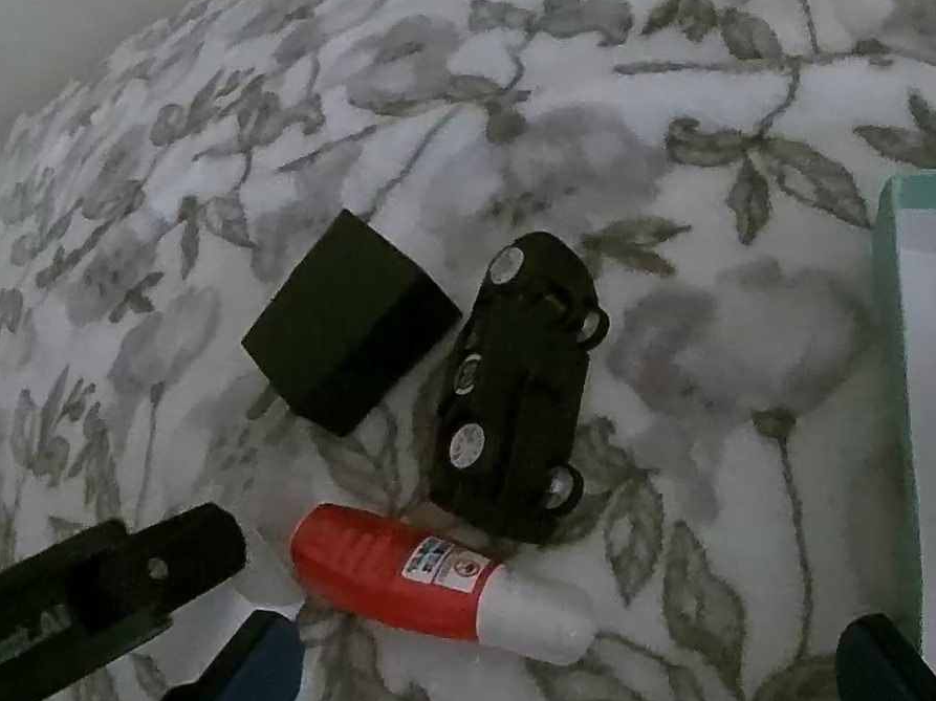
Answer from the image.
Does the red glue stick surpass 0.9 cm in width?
yep
